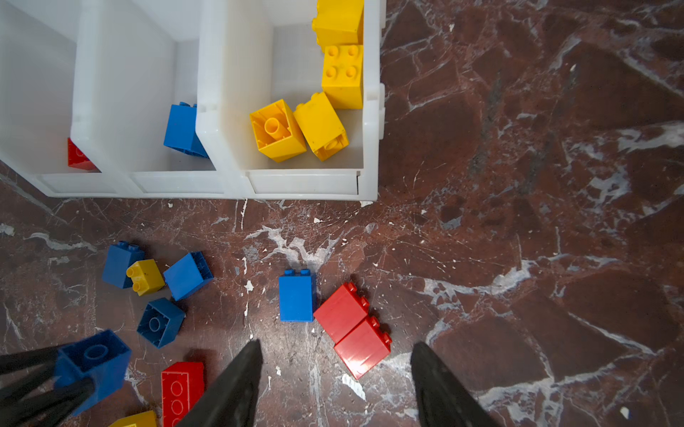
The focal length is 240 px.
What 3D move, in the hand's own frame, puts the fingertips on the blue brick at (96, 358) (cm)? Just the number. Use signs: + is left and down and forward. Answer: (19, 9, 6)
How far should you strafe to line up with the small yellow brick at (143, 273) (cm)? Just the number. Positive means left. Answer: 20
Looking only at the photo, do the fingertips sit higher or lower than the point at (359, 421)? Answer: higher
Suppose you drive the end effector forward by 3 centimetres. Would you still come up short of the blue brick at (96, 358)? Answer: yes
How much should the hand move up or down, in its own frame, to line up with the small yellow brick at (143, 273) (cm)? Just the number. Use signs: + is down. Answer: 8
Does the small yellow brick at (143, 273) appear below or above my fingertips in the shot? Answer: above
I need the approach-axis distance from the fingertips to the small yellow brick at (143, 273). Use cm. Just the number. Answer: 14
